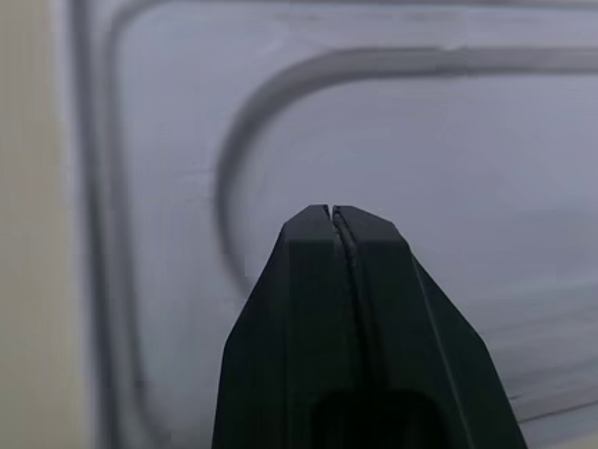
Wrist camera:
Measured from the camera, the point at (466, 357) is 65 mm away.
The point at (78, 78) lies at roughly 103 mm from the camera.
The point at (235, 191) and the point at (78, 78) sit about 37 mm from each other.
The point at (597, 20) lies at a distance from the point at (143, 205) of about 126 mm.
